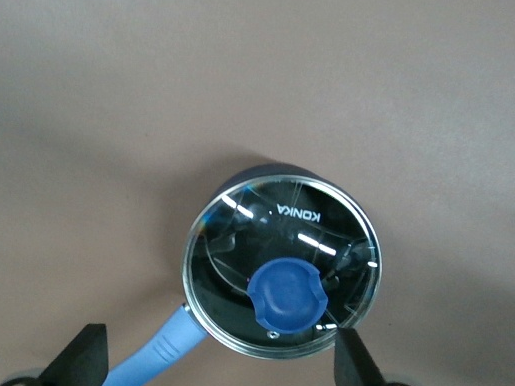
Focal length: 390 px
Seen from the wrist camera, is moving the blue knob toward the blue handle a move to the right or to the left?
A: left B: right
A
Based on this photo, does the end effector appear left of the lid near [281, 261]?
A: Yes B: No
A
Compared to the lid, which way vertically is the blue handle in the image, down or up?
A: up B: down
B
